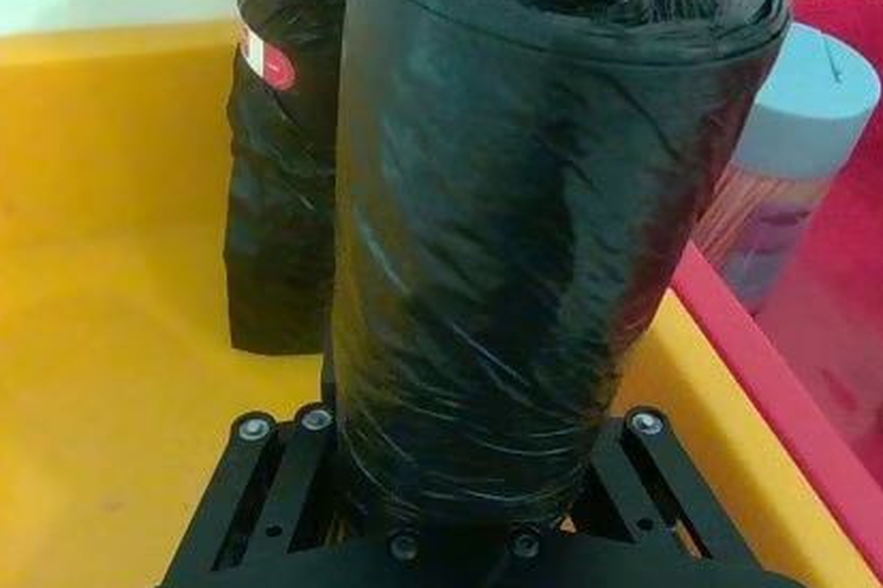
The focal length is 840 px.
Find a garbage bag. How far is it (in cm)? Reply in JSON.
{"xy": [563, 37], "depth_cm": 7.1}
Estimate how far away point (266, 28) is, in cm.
18.8
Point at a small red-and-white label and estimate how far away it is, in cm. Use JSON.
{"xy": [264, 58], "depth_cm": 19.4}
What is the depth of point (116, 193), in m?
0.270
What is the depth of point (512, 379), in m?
0.102
